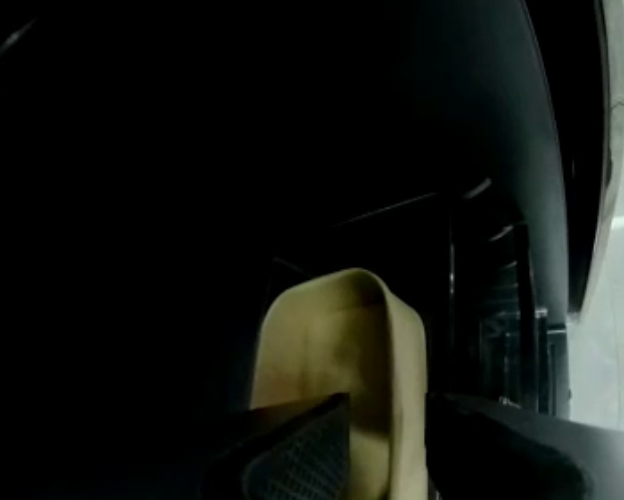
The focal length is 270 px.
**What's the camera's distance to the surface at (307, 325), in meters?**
0.154 meters

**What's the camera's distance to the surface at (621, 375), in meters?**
0.344 meters

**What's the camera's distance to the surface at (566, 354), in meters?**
0.445 meters

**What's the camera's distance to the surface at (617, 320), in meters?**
0.399 meters

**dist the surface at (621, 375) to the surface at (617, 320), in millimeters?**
152 millimeters

